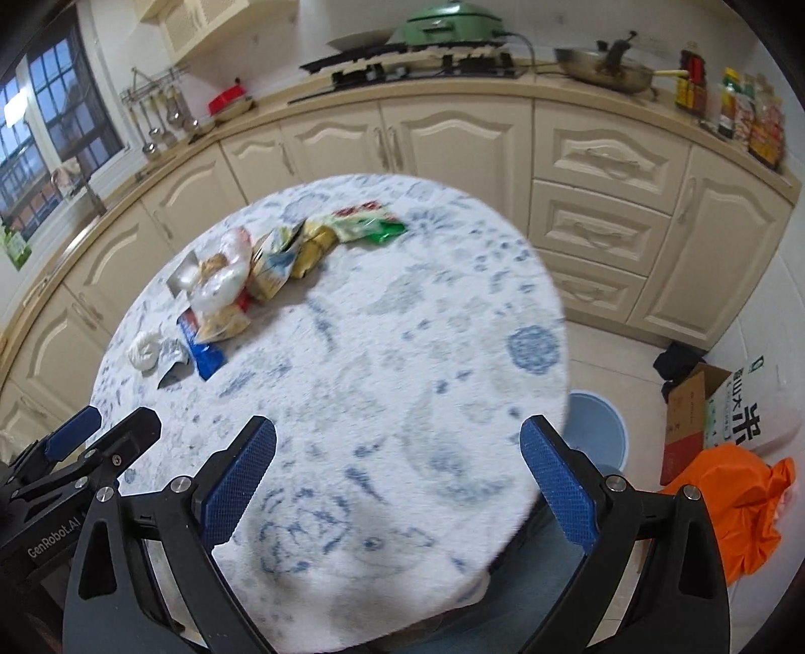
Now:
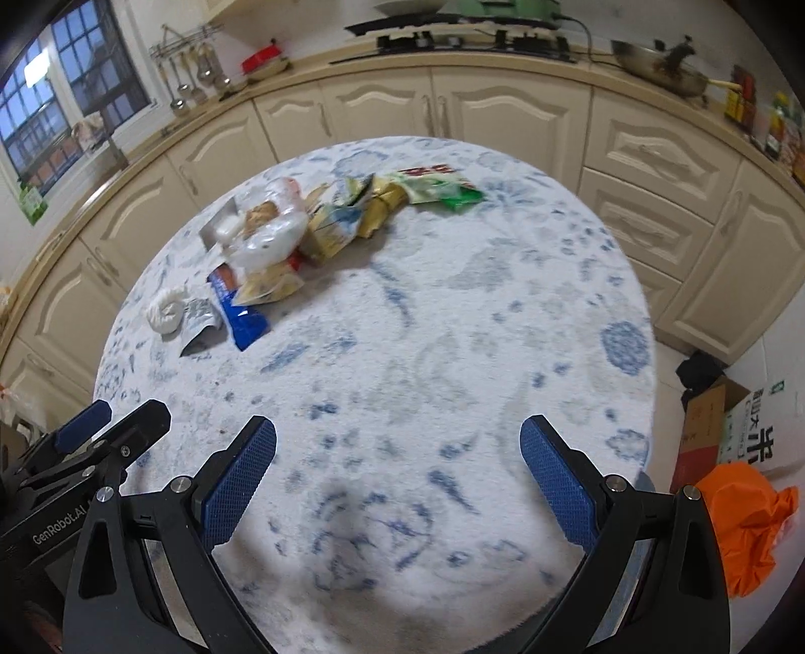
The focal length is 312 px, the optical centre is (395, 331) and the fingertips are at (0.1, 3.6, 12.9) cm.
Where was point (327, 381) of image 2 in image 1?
[269, 400]
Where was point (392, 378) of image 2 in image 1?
[317, 394]
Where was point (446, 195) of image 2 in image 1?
[369, 231]
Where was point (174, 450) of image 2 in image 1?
[155, 466]
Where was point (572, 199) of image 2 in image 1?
[493, 217]
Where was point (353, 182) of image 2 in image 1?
[285, 231]
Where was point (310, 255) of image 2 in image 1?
[256, 297]
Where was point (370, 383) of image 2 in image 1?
[300, 400]
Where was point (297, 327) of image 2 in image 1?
[247, 358]
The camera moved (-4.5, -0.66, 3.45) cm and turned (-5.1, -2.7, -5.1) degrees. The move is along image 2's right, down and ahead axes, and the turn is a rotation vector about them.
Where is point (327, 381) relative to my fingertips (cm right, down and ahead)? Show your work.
Match in image 1: (269, 400)
Lens distortion: too large to triangulate
Depth ≈ 18.6 cm
Right of the camera = (x - centre x) × depth / focal length = (327 - 395) × 18.6 / 312 = -4.1 cm
Down from the camera = (y - centre y) × depth / focal length = (381 - 331) × 18.6 / 312 = 3.0 cm
Offset = (right, down, depth) - fingertips = (-4.1, 3.0, 18.6) - (0.1, 3.6, 12.9) = (-4.2, -0.6, 5.7) cm
Is that point where the fingertips would close? no
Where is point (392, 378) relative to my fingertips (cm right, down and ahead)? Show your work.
Match in image 1: (317, 394)
Lens distortion: small
Corrected for the turn = (317, 394) rotated by (5.1, 2.7, 5.1) degrees = (329, 359)
Parallax in x = 329 - 392 = -63 px
Pixels from centre = 329 - 395 = -66 px
Depth = (focal length × move right - pixels from centre × move ahead) / parallax = (312 × (-4.5) - (-66) × 3.45) / (-63) = (-1404 - (-227.7)) / (-63) = -1176.3 / (-63) = 18.7 cm
Right of the camera = (x - centre x) × depth / focal length = (392 - 395) × 18.7 / 312 = -0.2 cm
Down from the camera = (y - centre y) × depth / focal length = (378 - 331) × 18.7 / 312 = 2.8 cm
Offset = (right, down, depth) - fingertips = (-0.2, 2.8, 18.7) - (0.1, 3.6, 12.9) = (-0.3, -0.8, 5.8) cm
Is that point where the fingertips would close? no
